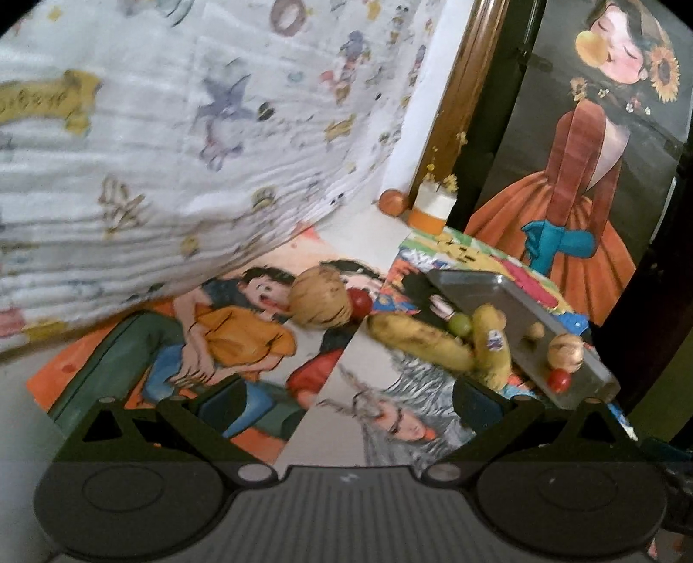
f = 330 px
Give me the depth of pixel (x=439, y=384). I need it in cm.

25.6

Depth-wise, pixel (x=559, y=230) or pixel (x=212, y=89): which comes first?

pixel (x=212, y=89)

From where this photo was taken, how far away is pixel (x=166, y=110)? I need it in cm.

13.5

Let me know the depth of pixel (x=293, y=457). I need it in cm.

15.7

